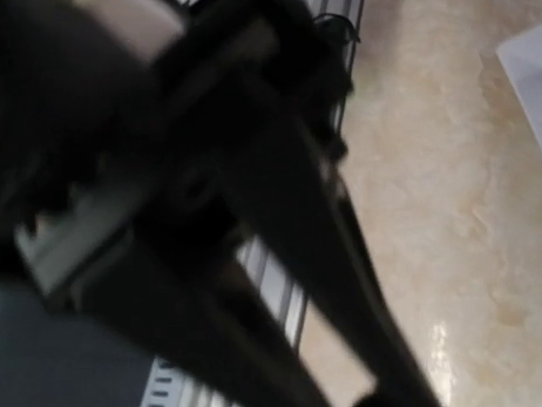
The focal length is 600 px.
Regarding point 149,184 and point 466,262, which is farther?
point 466,262

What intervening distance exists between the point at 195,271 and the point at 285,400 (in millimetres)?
36

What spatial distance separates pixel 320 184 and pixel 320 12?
52.5cm

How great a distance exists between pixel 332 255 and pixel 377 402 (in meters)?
0.043

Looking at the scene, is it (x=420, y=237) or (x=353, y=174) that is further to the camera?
(x=353, y=174)

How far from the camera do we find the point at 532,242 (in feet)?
1.105

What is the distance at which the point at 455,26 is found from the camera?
47.8 centimetres

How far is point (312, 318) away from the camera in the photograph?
15.83 inches

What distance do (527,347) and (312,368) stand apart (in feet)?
0.450

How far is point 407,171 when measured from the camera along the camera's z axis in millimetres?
423

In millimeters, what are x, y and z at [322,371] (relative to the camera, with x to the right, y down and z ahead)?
(32, 107, 374)

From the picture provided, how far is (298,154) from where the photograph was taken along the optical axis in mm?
120

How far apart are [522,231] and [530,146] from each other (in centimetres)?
6.4

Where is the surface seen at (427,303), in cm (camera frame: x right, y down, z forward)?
(9.6, 6.1, 35.7)

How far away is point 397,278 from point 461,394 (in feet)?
0.298

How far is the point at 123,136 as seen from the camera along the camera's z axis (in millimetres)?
132

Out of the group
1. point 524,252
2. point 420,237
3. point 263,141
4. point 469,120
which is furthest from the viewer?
point 469,120

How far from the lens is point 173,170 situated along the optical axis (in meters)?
0.125

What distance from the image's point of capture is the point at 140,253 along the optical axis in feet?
0.406

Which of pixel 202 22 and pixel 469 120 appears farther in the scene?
pixel 469 120

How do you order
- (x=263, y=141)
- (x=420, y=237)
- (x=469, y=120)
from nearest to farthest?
(x=263, y=141) < (x=420, y=237) < (x=469, y=120)

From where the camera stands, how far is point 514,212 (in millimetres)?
355

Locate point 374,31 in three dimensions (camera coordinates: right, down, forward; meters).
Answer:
(0.096, -0.159, 0.537)
